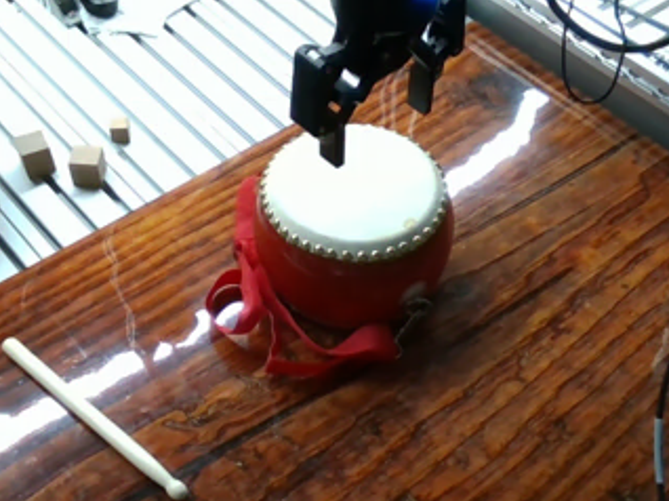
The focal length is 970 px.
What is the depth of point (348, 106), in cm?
67.9
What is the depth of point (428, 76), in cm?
73.1
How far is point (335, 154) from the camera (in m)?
0.713
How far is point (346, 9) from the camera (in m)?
0.630
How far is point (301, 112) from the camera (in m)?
0.674
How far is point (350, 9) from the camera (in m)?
0.627
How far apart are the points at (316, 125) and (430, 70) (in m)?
0.116
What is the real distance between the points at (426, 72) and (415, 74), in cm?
1.2
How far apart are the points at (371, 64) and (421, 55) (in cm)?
5.1
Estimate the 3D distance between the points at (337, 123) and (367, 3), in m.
0.092
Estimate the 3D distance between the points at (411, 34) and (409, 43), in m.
0.006
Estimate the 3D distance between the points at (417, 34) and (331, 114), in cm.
8.0
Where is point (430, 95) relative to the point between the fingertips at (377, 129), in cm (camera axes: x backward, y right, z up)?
0.0, 4.0, 2.6
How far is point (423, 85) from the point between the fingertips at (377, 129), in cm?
4.8
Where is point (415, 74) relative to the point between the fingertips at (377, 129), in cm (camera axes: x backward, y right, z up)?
0.2, 2.9, 4.1
